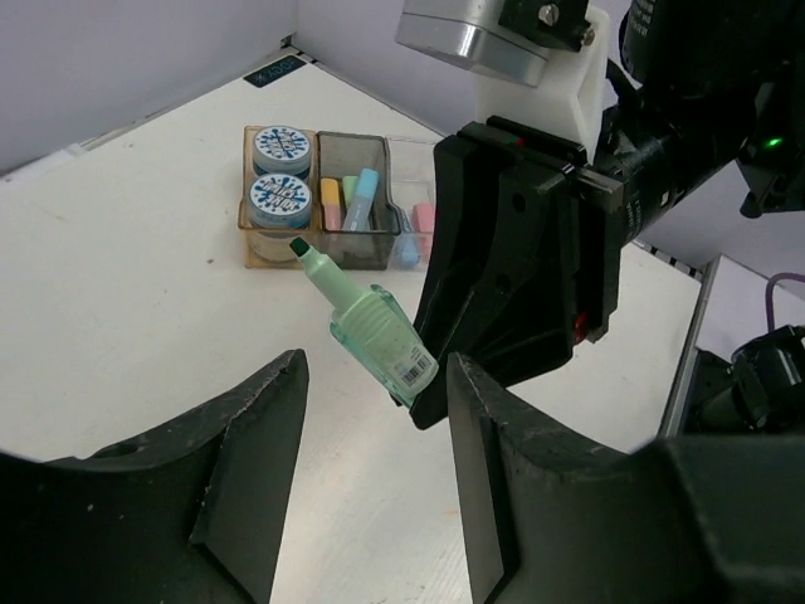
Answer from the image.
The Euclidean distance from the gripper fingertips to the green marker seen at (370, 324) is 3.5 cm.
